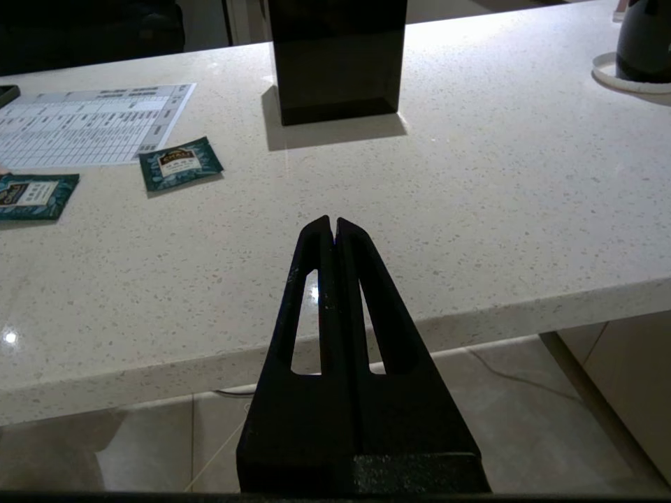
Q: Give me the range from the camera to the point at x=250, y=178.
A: 43.8 centimetres
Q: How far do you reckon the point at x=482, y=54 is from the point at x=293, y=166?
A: 37.2 centimetres
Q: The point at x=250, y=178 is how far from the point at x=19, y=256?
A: 21.2 centimetres
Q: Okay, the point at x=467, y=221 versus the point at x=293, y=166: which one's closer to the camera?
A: The point at x=467, y=221
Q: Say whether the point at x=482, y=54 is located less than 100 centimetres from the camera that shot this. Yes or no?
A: Yes
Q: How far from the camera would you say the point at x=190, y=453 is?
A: 109.5 centimetres
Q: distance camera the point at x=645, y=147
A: 46.0 centimetres
